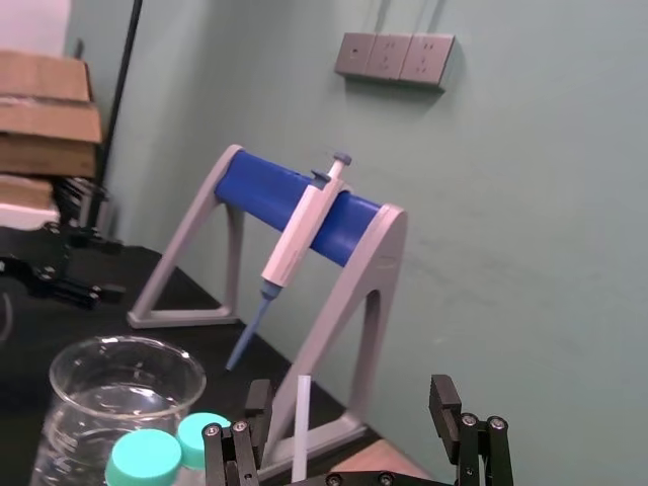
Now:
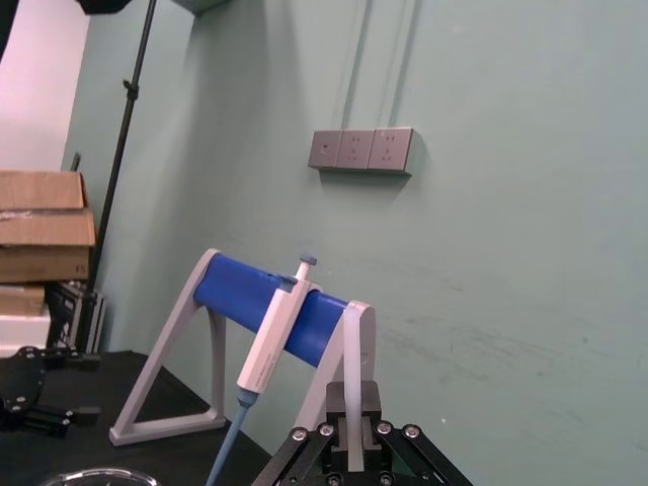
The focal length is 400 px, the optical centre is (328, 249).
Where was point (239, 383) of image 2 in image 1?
[264, 275]
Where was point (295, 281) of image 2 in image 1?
[328, 179]
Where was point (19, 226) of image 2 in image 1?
[22, 113]
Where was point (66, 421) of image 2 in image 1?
[94, 295]
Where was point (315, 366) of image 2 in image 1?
[342, 265]
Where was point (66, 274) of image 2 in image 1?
[71, 170]
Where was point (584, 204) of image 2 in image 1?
[629, 135]
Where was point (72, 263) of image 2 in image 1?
[77, 159]
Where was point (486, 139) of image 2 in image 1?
[534, 55]
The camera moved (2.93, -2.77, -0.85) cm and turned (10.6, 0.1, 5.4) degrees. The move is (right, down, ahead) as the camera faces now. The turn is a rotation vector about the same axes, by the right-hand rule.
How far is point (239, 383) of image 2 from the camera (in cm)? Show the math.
In image 1: (264, 275)
Lens distortion: small
With the camera's turn undone = (264, 275) rotated by (-10.6, -0.1, -5.4) degrees = (268, 357)
Shift in x = 268 - 239 = 29 px
Pixels from centre = 268 - 328 = -60 px
Depth = (focal length × move right - pixels from centre × move ahead) / shift = (400 × 2.93 - (-60) × (-0.85)) / 29 = (1172 - 51) / 29 = 1121 / 29 = 38.7 cm
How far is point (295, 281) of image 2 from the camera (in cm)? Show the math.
In image 1: (328, 179)
Lens distortion: small
With the camera's turn undone = (328, 179) rotated by (-10.6, -0.1, -5.4) degrees = (324, 254)
Shift in x = 324 - 295 = 29 px
Pixels from centre = 324 - 328 = -4 px
Depth = (focal length × move right - pixels from centre × move ahead) / shift = (400 × 2.93 - (-4) × (-0.85)) / 29 = (1172 - 3.4) / 29 = 1168.6 / 29 = 40.3 cm
